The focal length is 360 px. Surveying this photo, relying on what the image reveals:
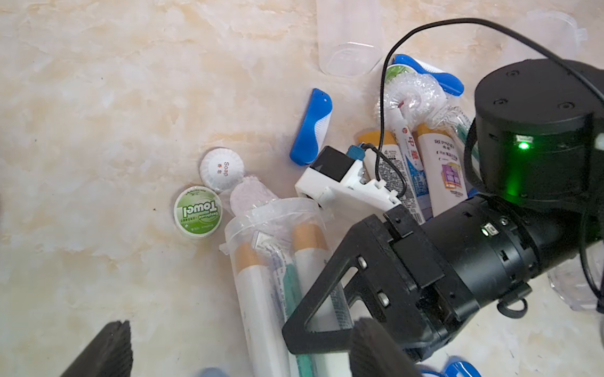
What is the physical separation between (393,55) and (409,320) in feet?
1.24

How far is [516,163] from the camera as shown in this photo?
0.719ft

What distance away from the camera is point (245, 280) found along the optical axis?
0.25 m

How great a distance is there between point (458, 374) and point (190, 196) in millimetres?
281

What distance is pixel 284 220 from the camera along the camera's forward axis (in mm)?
265

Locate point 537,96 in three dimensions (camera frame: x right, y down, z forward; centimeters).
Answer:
(12.3, -4.9, 21.4)

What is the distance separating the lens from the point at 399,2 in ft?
1.79

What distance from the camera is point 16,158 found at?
29.3 centimetres

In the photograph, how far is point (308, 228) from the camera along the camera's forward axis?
265 millimetres

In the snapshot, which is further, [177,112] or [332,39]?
[332,39]

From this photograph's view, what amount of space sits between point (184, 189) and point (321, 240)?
0.15 metres

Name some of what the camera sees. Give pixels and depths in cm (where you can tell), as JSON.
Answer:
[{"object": "toiletry kit", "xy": [256, 314], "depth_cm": 24.2}, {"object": "clear jar", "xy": [274, 215]}]

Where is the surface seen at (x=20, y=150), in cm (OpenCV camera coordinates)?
(-26.7, -3.2, 29.6)

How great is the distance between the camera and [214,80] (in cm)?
39.4

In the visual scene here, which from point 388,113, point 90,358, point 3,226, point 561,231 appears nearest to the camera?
point 90,358

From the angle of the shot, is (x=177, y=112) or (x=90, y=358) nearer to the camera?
(x=90, y=358)

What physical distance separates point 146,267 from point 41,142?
15.5 cm

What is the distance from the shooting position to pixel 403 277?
0.720 feet
